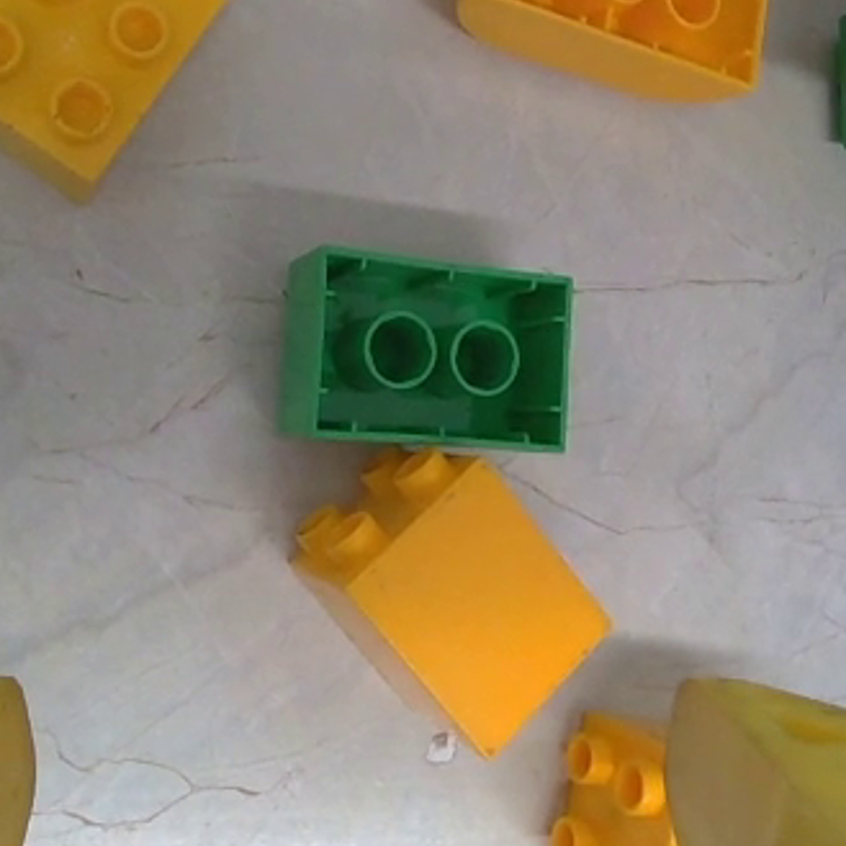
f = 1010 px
Input: After a 180-degree roll of the camera about its lens axis, is the green lego at (412, 351) pictured to the right or left of the yellow lego at (68, 39)?
Output: Left
Input: Is the yellow lego at (68, 39) closest to the right or left edge of the photo?
Output: Left
